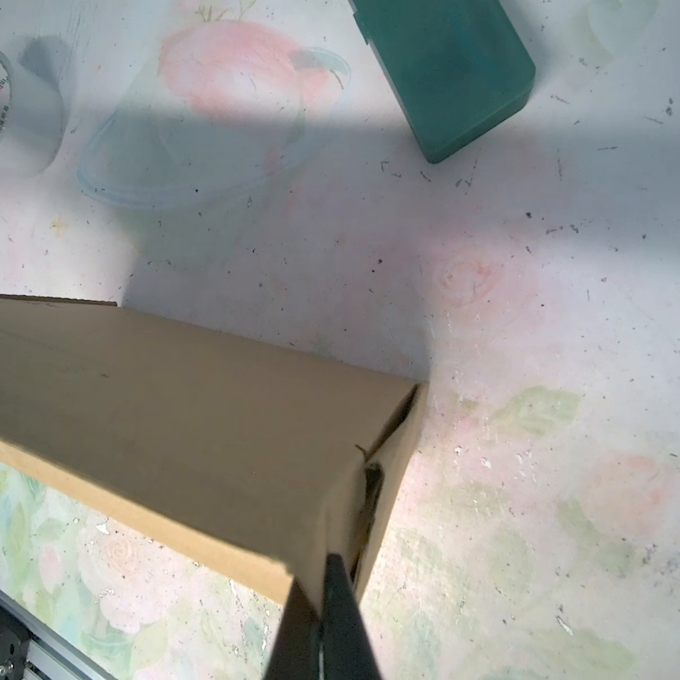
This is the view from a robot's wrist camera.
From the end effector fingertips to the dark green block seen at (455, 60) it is 27.4 centimeters.
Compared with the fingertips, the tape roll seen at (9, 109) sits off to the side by 26.8 centimeters left.
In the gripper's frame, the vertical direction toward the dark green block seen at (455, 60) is up.
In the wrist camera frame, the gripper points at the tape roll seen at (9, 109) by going up.
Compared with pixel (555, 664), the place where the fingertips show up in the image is higher.
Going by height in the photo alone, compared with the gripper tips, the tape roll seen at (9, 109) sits higher.
